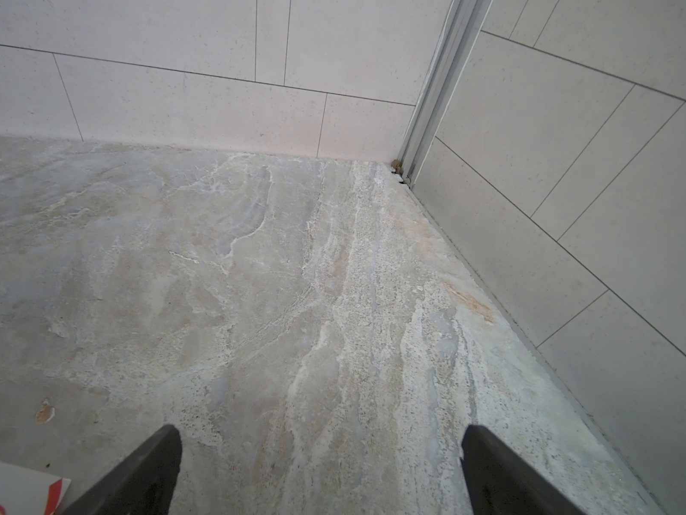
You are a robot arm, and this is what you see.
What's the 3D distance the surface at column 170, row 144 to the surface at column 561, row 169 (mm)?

457

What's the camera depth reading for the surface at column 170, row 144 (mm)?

383

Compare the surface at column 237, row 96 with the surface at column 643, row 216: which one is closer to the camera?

surface at column 643, row 216

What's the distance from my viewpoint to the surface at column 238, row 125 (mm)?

399

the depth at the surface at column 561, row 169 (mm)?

307

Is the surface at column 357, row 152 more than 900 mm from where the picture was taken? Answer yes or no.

no

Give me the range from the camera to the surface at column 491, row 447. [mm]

79

